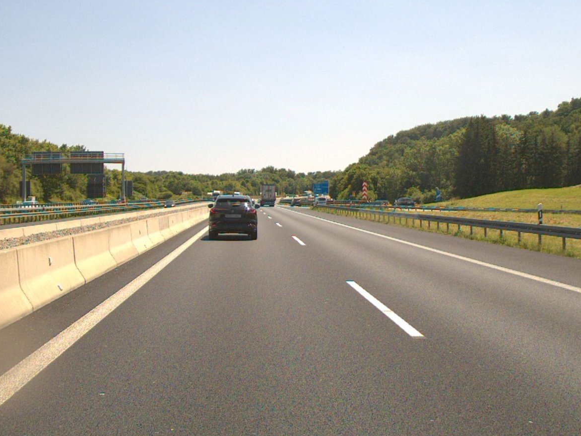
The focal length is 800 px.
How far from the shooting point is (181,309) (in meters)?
11.0

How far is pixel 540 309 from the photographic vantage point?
11289 millimetres

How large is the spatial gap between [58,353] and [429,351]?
3.68 metres

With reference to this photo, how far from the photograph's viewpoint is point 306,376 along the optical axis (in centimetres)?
699

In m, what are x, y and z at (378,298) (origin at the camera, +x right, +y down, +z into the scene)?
(1.35, 1.17, 12.34)

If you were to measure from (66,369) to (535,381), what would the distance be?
402cm

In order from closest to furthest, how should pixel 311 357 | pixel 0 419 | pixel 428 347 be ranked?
1. pixel 0 419
2. pixel 311 357
3. pixel 428 347

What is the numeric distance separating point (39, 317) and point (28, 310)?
227mm

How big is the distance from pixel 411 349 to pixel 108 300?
5.28 meters

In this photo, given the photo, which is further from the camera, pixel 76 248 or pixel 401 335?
pixel 76 248

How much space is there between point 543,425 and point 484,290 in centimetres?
818

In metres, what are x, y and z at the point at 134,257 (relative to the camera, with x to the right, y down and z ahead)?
(-3.87, 0.93, 19.78)

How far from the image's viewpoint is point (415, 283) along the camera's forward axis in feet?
47.9

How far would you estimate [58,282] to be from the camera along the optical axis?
12.2 meters

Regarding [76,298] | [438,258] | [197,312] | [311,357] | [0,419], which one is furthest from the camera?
[438,258]

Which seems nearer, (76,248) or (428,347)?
(428,347)

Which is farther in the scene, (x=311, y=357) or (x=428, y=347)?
(x=428, y=347)

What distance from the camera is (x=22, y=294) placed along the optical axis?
1030 cm

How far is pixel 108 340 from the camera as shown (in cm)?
853

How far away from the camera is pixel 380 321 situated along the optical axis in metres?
10.1

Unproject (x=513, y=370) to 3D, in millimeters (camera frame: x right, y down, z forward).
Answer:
(1988, 1291, 7270)

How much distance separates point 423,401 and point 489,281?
9.15m

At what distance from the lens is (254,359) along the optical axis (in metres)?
7.64
